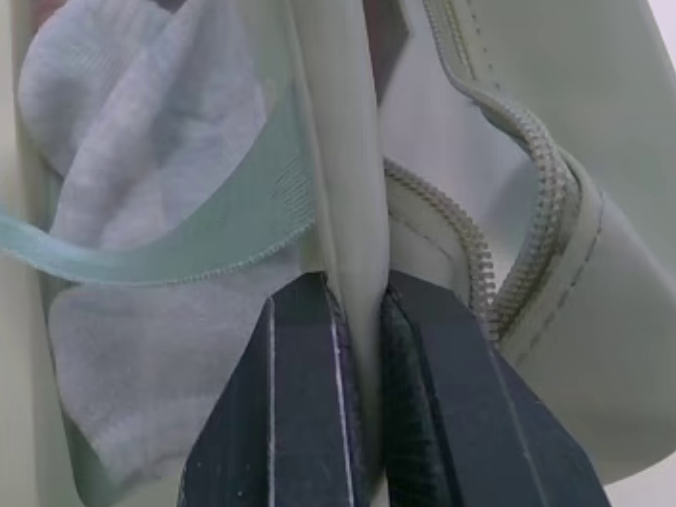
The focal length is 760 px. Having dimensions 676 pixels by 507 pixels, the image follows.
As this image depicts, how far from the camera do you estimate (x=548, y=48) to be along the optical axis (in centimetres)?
12.6

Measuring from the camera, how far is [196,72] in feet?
0.652

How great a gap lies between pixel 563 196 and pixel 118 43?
14.9cm

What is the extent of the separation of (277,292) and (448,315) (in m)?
0.018

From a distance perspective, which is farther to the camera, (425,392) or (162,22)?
(162,22)

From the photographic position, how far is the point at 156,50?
0.652 feet

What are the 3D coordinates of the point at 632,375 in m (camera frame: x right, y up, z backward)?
(0.040, -0.017, -0.107)

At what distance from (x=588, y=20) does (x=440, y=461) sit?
0.092 metres

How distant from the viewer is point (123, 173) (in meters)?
0.196

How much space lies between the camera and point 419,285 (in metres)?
0.085

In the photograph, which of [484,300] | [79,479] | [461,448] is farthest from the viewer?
[79,479]

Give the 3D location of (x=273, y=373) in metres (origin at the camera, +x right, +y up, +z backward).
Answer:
(-0.006, -0.011, -0.070)

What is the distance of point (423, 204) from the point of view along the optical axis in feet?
0.329

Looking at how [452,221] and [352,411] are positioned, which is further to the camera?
[452,221]

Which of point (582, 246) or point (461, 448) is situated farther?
point (582, 246)

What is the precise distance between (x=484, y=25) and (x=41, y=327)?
0.495 ft

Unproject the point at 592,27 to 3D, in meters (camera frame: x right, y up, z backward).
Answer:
(0.041, 0.037, -0.128)

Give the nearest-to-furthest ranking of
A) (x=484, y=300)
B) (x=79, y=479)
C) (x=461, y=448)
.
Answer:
(x=461, y=448) → (x=484, y=300) → (x=79, y=479)

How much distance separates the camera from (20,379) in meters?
0.208

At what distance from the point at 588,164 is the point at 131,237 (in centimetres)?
12.0

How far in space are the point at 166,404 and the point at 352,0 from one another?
11.8cm

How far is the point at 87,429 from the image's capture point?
18.1 cm

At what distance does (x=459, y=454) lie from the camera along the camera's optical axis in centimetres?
6.4
